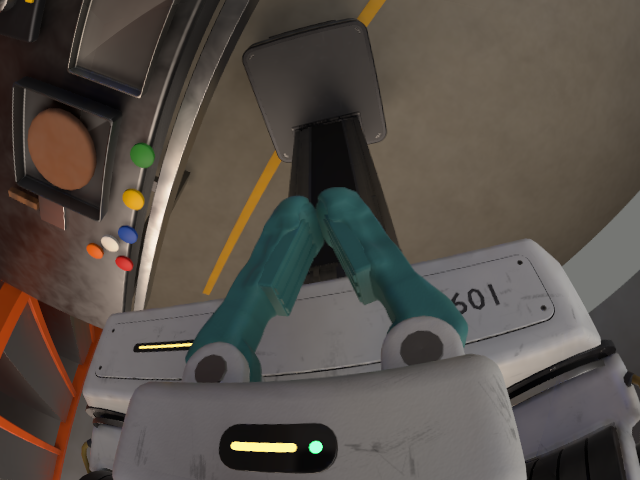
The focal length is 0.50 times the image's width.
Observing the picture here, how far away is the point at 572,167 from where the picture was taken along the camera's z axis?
4.604ft

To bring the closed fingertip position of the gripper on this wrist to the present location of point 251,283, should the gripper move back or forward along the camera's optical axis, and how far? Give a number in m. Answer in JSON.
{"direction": "back", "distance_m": 0.031}

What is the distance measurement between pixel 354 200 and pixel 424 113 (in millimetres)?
1337

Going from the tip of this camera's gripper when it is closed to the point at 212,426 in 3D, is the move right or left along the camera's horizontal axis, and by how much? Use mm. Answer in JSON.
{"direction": "left", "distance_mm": 18}

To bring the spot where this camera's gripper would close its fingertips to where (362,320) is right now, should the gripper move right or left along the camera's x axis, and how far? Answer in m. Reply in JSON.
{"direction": "right", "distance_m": 0.023}

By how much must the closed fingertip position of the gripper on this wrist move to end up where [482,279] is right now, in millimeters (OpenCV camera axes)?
(94, 33, 46)

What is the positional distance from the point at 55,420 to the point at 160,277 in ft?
6.646

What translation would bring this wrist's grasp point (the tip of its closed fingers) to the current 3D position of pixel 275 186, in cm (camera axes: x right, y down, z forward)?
(-21.2, -24.5, 137.6)

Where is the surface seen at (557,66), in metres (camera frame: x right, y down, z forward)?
(1.098, -0.802, 1.034)

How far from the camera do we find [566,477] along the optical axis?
0.370 feet

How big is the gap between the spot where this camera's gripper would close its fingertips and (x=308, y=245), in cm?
1.7

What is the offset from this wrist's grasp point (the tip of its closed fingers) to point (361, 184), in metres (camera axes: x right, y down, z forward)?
(0.094, -0.116, 0.590)

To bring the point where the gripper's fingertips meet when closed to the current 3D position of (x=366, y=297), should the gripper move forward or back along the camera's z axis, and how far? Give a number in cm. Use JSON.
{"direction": "back", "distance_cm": 3.0}

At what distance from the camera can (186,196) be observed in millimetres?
1516

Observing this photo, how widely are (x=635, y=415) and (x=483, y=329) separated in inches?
5.71

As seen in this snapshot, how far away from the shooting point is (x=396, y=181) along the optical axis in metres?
1.493

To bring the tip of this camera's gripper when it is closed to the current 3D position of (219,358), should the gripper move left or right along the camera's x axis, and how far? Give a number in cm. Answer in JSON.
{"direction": "left", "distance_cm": 2.5}

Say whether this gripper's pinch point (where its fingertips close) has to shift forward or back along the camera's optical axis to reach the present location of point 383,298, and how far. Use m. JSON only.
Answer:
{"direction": "back", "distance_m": 0.038}

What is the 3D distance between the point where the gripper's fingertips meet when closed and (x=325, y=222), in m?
0.016

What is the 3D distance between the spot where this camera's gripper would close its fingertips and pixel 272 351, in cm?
9.2
